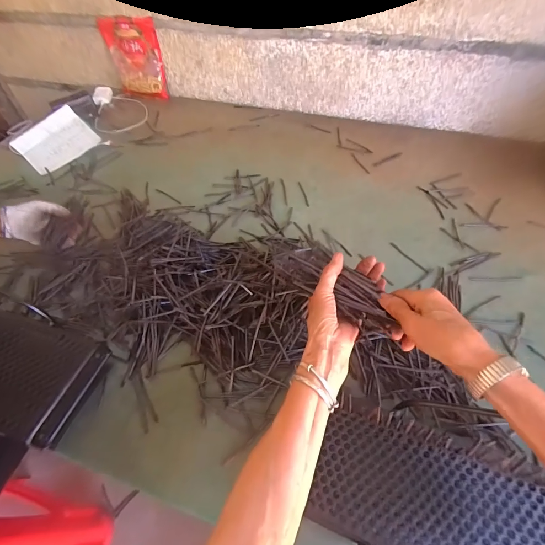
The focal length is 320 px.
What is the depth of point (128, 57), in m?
1.045
